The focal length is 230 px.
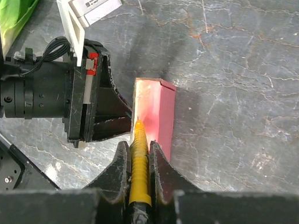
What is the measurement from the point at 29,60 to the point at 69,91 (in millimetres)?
43

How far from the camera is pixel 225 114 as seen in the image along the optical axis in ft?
0.87

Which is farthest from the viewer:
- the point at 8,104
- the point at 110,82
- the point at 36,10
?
the point at 36,10

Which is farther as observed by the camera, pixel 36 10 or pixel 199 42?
pixel 36 10

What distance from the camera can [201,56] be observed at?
276 mm

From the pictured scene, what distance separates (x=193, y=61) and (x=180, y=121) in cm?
7.5

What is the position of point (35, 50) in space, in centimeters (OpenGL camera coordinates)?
(-18.9, 10.2, -37.1)

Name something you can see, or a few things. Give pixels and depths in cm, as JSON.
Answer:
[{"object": "box", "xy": [160, 114], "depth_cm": 22.6}]

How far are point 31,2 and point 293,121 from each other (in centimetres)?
38.8

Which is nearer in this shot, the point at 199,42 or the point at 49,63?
the point at 49,63

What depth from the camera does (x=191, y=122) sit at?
0.919 ft

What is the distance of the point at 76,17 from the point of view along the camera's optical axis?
0.18 meters

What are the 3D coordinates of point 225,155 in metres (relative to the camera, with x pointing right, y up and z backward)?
(0.089, -0.052, -0.266)

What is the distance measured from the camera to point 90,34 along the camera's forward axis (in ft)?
1.09

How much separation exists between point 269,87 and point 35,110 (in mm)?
240

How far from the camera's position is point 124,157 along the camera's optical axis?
0.375 ft

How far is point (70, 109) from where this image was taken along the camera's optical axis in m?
0.20

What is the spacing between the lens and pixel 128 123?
0.27 meters
